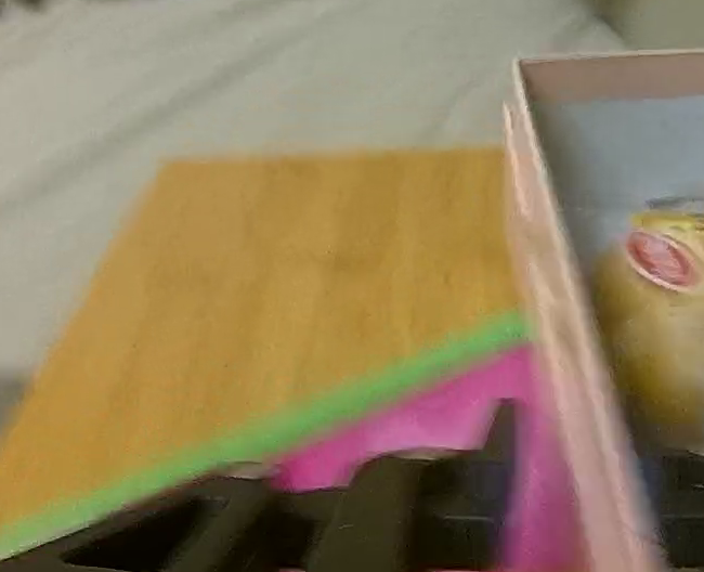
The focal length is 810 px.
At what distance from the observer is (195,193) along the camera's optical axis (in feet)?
1.17

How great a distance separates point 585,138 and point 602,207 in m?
0.02

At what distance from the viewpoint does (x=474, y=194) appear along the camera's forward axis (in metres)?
0.32

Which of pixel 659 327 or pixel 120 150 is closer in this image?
pixel 659 327

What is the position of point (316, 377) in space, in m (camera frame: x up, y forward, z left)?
(-0.028, 0.249, 0.011)

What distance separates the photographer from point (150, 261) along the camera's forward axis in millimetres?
318

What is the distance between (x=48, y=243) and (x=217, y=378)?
0.27m

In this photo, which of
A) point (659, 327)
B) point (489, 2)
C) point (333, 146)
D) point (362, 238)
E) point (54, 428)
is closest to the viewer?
point (659, 327)

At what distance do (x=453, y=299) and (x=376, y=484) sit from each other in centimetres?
17.9

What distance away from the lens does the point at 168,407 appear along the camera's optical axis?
0.820ft

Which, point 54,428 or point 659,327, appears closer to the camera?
point 659,327

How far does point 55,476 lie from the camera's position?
0.23 metres

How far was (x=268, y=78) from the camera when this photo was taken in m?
0.60

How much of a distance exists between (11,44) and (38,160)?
12.07 inches

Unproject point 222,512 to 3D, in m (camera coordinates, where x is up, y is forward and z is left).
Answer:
(-0.025, 0.087, 0.015)

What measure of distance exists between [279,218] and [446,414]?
0.14 meters

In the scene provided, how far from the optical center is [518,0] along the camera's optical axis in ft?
2.29

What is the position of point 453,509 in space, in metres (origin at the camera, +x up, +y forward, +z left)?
(-0.027, 0.093, -0.011)

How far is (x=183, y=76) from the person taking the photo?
2.034 feet

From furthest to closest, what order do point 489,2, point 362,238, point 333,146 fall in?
point 489,2 > point 333,146 > point 362,238

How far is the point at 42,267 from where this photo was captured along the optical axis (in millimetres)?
468

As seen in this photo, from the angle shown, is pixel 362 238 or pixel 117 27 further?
pixel 117 27

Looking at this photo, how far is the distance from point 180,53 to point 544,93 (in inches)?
19.59
